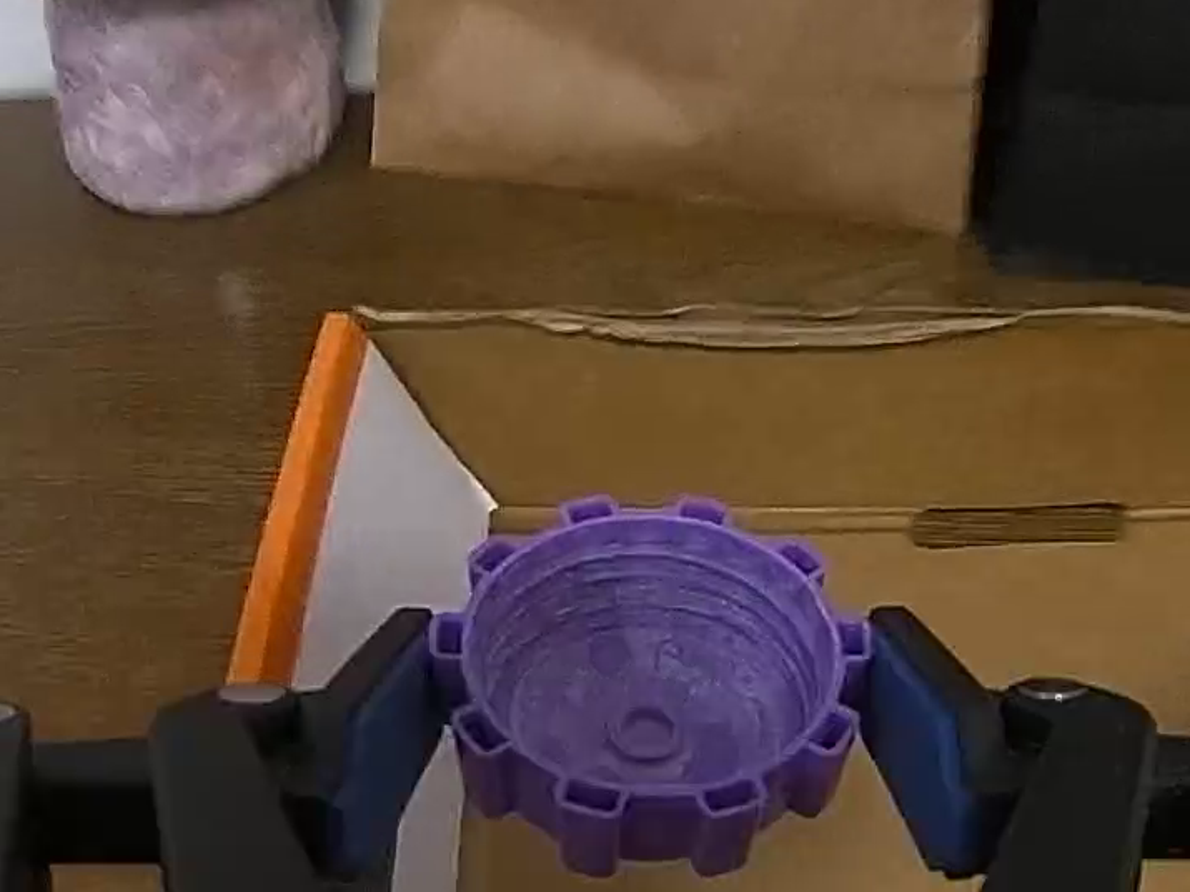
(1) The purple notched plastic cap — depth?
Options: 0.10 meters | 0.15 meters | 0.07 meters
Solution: 0.15 meters
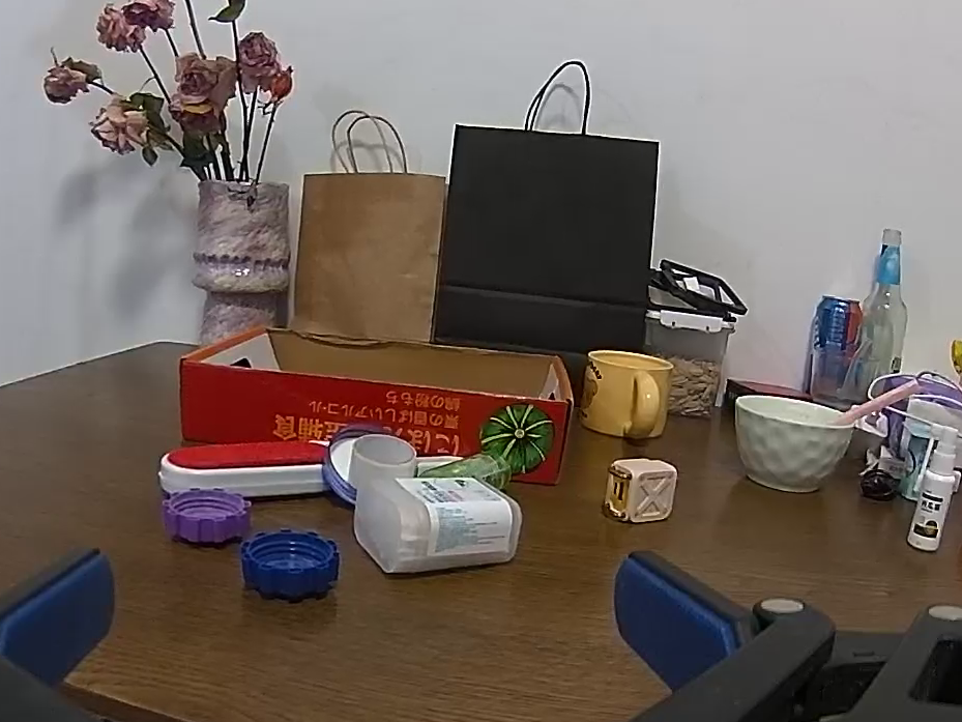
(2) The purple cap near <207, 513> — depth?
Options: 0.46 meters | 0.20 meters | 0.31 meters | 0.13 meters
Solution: 0.46 meters
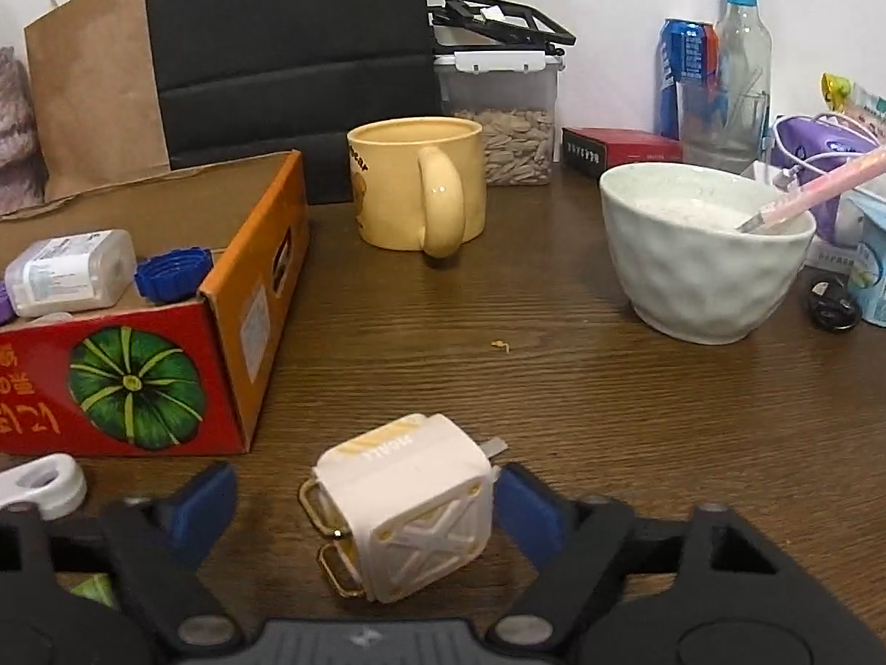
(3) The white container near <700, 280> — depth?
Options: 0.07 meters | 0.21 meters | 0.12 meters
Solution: 0.21 meters
